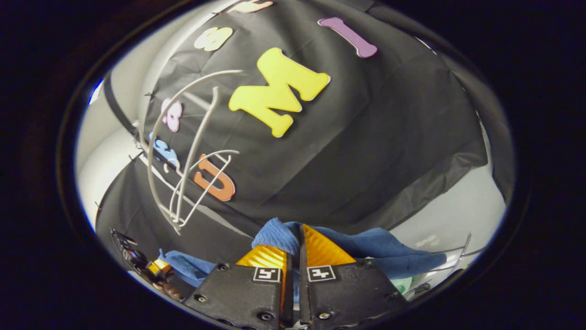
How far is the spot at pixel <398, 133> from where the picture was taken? 553 millimetres.
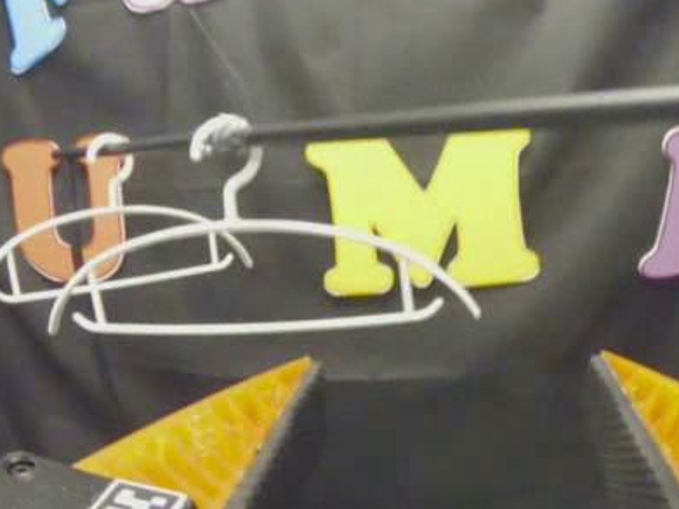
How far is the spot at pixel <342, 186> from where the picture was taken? 891 millimetres.
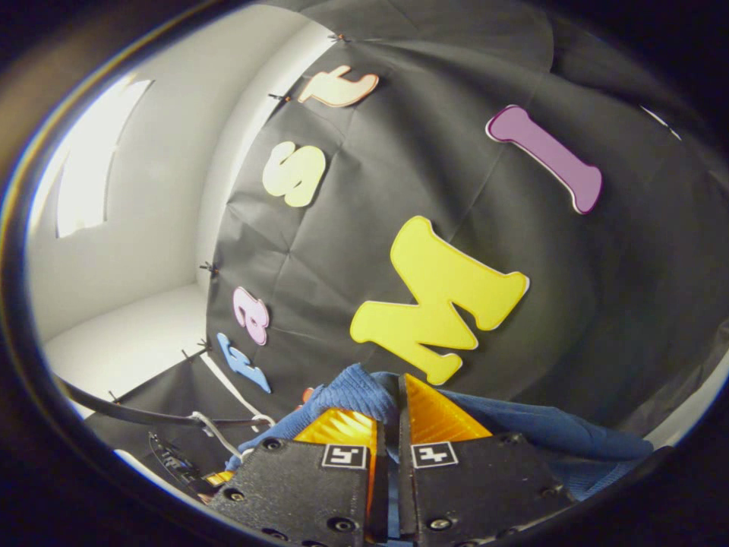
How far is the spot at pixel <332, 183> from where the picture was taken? 586 millimetres.
